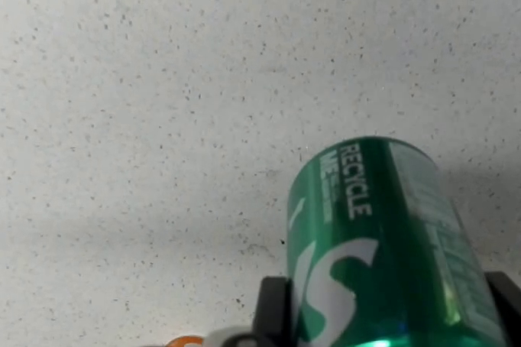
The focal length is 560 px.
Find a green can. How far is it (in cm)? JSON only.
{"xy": [395, 318], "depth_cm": 12.1}
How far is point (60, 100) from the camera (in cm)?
38.2
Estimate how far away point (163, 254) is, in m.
0.426
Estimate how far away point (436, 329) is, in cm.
11.8
